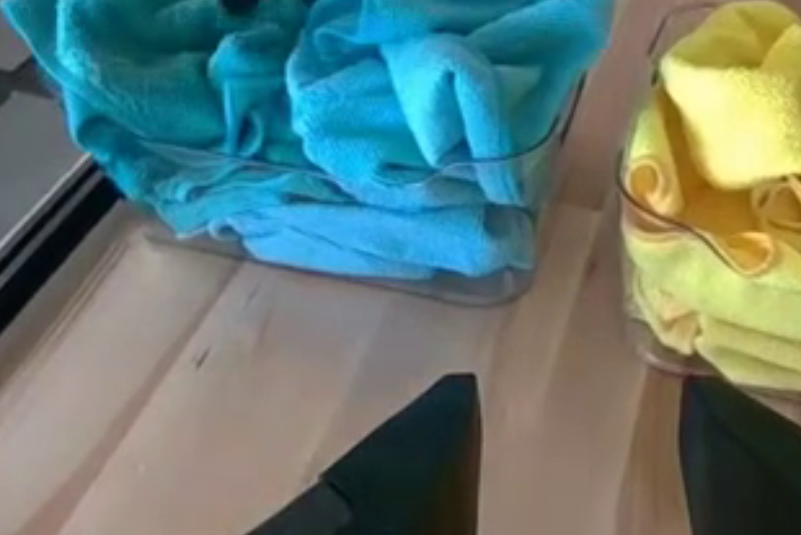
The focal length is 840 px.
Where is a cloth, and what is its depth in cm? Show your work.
Position in the image: (326, 125)
Endpoints: (96, 158), (604, 39)
Apparent span = √((604 − 96)² + (158 − 39)²) = 522 px
True span ≈ 24.3 cm
Distance = focal length × true span ÷ apparent span = 840 × 24.3 ÷ 522 = 39.1 cm
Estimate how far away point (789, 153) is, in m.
0.323
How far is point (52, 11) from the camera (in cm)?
39.2
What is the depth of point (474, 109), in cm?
33.5
